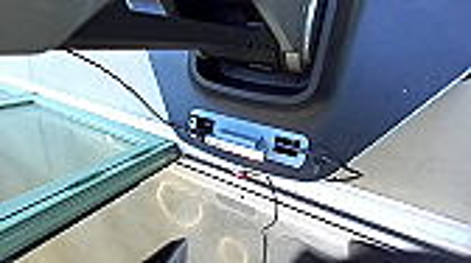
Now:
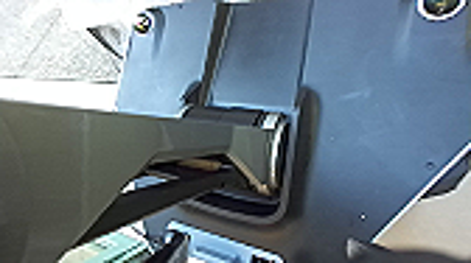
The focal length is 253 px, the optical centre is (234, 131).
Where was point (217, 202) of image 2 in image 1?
[241, 85]
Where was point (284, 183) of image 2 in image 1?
[317, 57]
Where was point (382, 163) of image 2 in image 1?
[441, 28]
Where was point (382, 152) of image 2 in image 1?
[444, 14]
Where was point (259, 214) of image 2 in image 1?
[285, 93]
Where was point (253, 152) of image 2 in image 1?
[287, 7]
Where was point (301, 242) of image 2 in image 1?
[329, 121]
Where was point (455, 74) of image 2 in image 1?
out of view
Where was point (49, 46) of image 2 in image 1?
out of view
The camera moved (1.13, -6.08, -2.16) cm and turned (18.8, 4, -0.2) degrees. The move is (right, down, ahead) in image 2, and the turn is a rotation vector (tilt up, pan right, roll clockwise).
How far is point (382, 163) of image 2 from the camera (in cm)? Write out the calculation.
Same point in image 1: (441, 28)
Lens distortion: small
Corrected for the turn = (441, 28) rotated by (-18.8, -4, 0.2) degrees = (400, 119)
Disparity in y = 119 - 163 = -44 px
Pixels from centre = 119 - 131 = -12 px
Depth = (focal length * move down - pixels from centre * move ahead) / disparity = (253 * (-6.08) - (-12) * (-2.16)) / (-44) = (-1538.24 - 25.92) / (-44) = -1564.16 / (-44) = 35.5 cm
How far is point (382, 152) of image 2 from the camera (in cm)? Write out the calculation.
Same point in image 1: (444, 14)
Lens distortion: small
Corrected for the turn = (444, 14) rotated by (-18.8, -4, 0.2) degrees = (400, 108)
Disparity in y = 108 - 152 = -44 px
Pixels from centre = 108 - 131 = -23 px
Depth = (focal length * move down - pixels from centre * move ahead) / disparity = (253 * (-6.08) - (-23) * (-2.16)) / (-44) = (-1538.24 - 49.68) / (-44) = -1587.92 / (-44) = 36.1 cm
